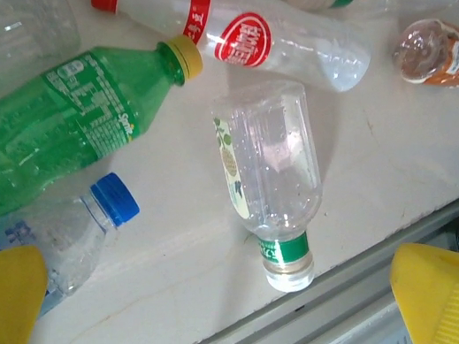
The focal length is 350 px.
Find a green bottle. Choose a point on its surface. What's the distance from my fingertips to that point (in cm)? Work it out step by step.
Where the fingertips would meet: pixel (217, 263), depth ≈ 9.4 cm
Green bottle: pixel (0, 151), depth ≈ 17.6 cm
Ahead = object depth - fingertip depth = 17.6 - 9.4 = 8.2 cm
Right of the fingertips ≈ -10.9 cm
Down from the fingertips ≈ -2.6 cm
Distance = sqrt(ahead^2 + right^2 + down^2) = sqrt(8.2^2 + (-10.9)^2 + (-2.6)^2) = 13.9 cm
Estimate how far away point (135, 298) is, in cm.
25.7
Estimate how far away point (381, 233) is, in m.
0.357
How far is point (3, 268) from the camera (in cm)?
8.0
